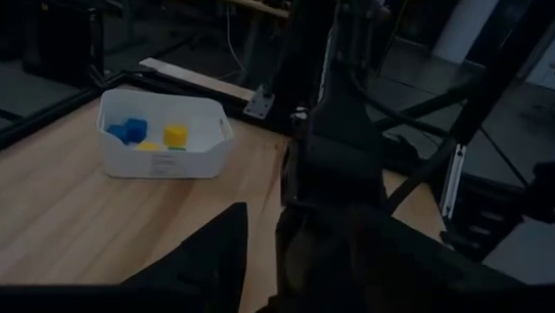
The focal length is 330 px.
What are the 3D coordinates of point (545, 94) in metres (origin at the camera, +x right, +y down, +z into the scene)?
(3.947, -0.911, 4.933)

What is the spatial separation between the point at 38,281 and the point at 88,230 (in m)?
0.079

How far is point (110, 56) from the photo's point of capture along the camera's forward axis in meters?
2.703

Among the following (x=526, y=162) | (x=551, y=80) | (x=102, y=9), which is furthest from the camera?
(x=551, y=80)

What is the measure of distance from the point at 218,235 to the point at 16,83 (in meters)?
2.695

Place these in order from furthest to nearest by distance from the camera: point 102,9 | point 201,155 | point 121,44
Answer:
point 121,44
point 102,9
point 201,155

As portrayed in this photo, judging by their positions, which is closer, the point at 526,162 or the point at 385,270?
the point at 385,270

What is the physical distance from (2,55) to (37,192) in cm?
261.7

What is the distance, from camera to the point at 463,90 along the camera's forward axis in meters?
0.644

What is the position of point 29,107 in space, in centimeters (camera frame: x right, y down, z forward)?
(-149.7, -29.3, 194.5)

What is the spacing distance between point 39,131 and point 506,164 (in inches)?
146.62

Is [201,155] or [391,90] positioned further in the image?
[391,90]

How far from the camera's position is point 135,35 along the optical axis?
325.2cm

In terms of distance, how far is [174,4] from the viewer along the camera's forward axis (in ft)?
11.571

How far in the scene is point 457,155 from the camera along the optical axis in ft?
2.240

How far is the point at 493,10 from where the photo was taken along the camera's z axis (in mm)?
4673

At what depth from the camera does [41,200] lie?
413 mm

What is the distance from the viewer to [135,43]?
308.3cm

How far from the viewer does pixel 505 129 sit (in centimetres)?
404.4

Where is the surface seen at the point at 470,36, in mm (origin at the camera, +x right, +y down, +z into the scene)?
(2800, -1741, 4850)

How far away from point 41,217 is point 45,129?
204 mm

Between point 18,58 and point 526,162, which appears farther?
point 526,162

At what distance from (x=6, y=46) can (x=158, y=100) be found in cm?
249.1
